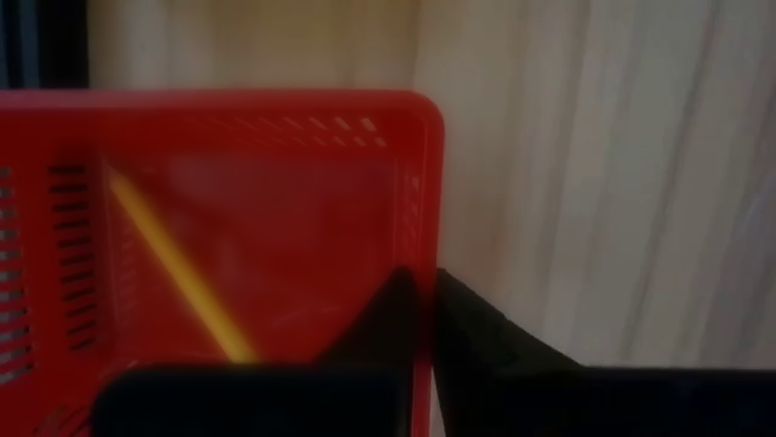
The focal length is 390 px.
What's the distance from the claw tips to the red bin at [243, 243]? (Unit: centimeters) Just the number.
7.4

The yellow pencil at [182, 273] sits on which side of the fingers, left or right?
left

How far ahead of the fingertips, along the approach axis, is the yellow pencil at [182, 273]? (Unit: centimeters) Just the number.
2.2

